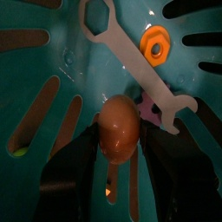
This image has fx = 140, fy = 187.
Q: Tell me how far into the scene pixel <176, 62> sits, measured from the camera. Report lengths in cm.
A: Approximately 16.3 cm
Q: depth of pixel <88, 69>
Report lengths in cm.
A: Approximately 16.8 cm
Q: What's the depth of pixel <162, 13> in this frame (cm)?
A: Approximately 14.2 cm
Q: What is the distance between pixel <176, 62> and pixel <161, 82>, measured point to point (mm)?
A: Approximately 25 mm
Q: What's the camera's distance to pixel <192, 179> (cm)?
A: Approximately 7.1 cm
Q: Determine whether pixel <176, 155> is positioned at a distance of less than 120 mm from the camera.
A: Yes
